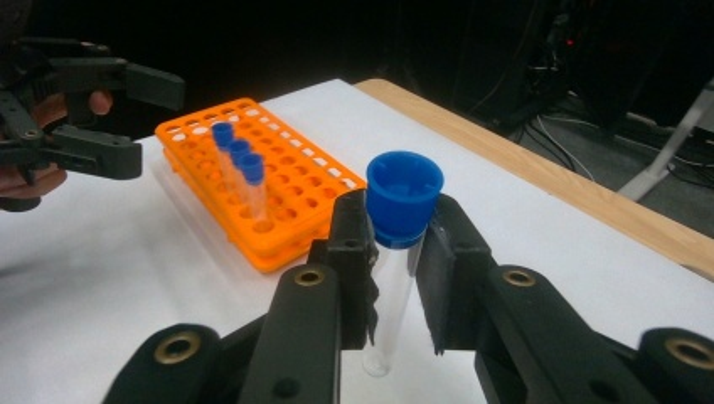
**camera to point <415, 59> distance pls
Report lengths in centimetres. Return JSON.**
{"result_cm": 158.5}

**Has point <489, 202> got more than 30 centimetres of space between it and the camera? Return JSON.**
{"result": true}

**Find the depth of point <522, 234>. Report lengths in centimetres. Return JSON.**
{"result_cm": 36.8}

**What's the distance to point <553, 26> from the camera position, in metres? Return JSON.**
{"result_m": 1.682}

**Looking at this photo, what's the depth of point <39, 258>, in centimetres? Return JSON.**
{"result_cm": 33.1}

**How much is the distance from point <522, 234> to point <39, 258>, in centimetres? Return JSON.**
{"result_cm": 45.8}

